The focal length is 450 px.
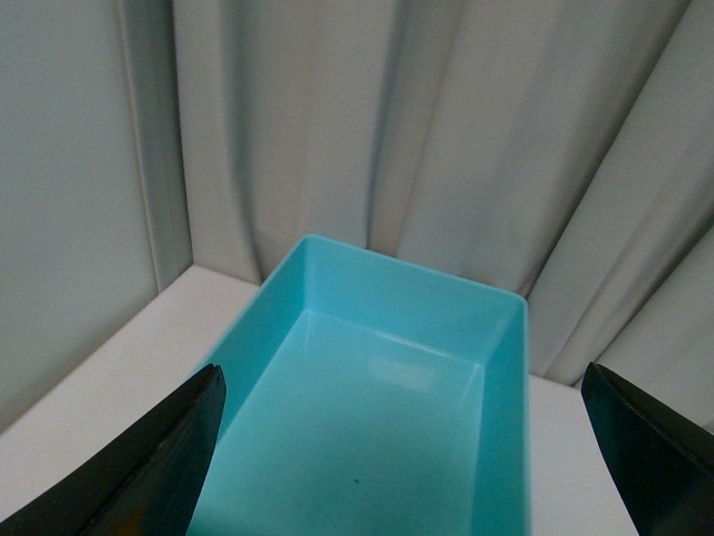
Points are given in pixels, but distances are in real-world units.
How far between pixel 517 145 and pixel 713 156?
5.54 inches

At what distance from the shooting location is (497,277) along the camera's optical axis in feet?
1.466

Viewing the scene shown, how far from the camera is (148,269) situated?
1.636ft

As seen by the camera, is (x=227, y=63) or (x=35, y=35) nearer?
(x=35, y=35)

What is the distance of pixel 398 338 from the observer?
512mm

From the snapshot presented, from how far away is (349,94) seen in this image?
0.366 meters

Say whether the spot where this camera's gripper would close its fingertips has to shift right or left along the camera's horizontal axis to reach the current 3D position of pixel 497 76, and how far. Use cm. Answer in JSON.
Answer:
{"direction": "right", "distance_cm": 9.5}

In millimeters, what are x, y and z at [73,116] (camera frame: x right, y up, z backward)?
(-222, 124, -346)

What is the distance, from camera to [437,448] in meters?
0.410

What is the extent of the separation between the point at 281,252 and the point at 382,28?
277 mm

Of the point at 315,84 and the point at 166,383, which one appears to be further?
the point at 166,383

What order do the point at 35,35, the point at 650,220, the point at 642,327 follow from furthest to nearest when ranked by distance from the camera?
1. the point at 642,327
2. the point at 650,220
3. the point at 35,35

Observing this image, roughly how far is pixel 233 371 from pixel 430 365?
0.218m

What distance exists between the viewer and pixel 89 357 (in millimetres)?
442

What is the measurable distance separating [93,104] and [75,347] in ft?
0.757

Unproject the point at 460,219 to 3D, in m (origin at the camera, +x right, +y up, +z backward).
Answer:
(0.096, 0.051, -0.411)

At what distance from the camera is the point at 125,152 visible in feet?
1.339

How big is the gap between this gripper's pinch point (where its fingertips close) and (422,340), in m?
0.412

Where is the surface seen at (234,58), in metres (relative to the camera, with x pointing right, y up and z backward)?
(-0.107, 0.189, -0.388)

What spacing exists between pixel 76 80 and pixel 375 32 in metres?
0.231

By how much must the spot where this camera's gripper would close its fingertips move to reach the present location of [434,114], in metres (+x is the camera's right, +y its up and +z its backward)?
(0.056, 0.154, -0.267)

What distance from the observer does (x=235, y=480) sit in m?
0.359

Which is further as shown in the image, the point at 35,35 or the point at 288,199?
the point at 288,199

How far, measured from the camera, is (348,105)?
14.65 inches

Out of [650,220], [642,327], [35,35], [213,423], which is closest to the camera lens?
[213,423]

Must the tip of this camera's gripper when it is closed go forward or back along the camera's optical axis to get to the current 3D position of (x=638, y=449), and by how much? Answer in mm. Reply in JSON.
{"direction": "back", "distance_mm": 19}

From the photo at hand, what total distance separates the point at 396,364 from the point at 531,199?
0.219 metres
